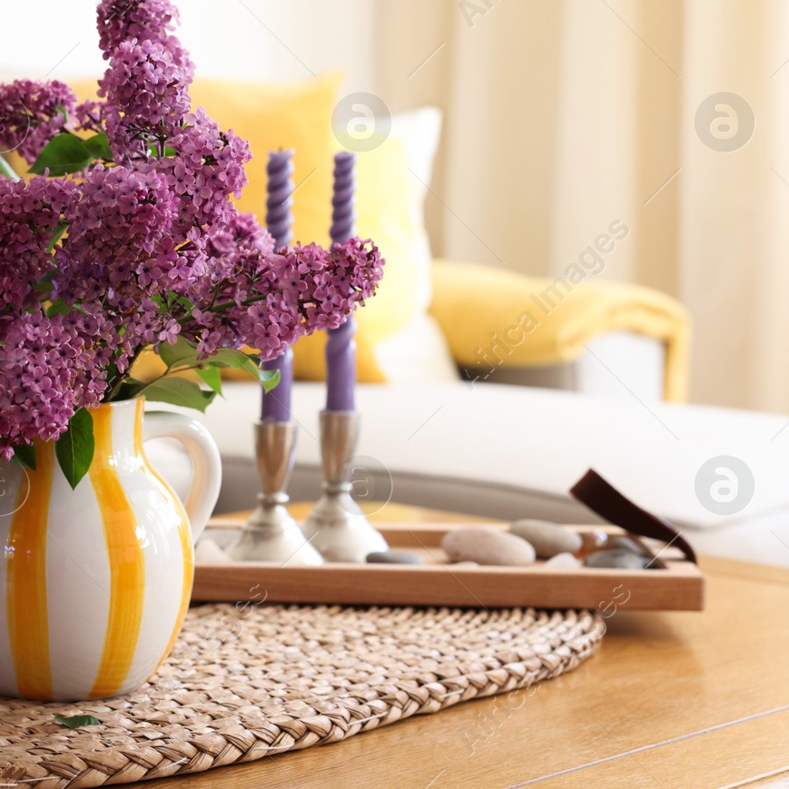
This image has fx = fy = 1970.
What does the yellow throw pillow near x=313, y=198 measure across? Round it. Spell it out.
forty-one centimetres
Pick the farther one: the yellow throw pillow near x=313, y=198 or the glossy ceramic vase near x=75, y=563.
the yellow throw pillow
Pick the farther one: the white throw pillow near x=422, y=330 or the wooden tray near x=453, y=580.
the white throw pillow
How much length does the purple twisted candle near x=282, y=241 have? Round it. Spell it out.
eighteen centimetres
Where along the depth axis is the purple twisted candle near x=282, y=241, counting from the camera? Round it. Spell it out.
one hundred thirty-two centimetres
